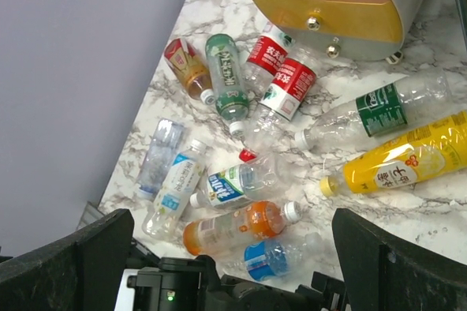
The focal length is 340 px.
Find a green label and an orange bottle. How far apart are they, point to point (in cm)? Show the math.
Green label: at (379, 105), depth ≈ 47.3 cm
Orange bottle: at (228, 231), depth ≈ 56.8 cm
Difference across the image ≈ 28.8 cm
Depth difference = 56.8 − 47.3 = 9.5 cm
Straight-line distance = √(difference across the image² + depth difference²) = √(28.8² + 9.5²) = 30.3 cm
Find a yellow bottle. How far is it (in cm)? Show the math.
Pixel: (439, 148)
Edge pixels: (392, 139), (409, 183)
Size in the image = √((409 − 392)² + (183 − 139)²) = 47 px
Actual size ≈ 6.1 cm
Distance = focal length × actual size ÷ size in the image = 340 × 6.1 ÷ 47 = 44.1 cm
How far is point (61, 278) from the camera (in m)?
0.091
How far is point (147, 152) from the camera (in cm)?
78.6
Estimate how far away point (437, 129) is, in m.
0.421
